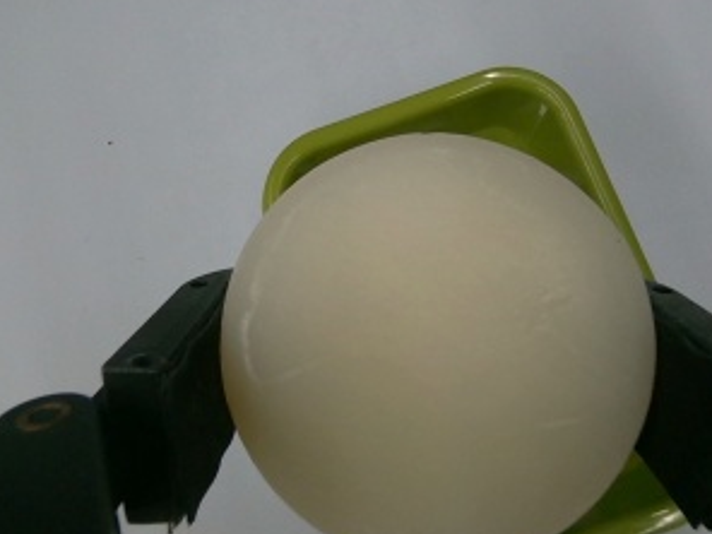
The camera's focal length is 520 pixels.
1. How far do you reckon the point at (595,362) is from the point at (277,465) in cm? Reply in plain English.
The distance is about 4.8 cm.
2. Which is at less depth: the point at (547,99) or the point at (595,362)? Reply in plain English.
The point at (595,362) is nearer.
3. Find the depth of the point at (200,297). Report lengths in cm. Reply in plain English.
Estimated at 8.7 cm.
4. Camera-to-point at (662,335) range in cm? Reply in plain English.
Its depth is about 7.7 cm.
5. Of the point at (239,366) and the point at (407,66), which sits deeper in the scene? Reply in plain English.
The more distant is the point at (407,66).
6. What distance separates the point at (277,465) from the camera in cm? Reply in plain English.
About 7.7 cm.
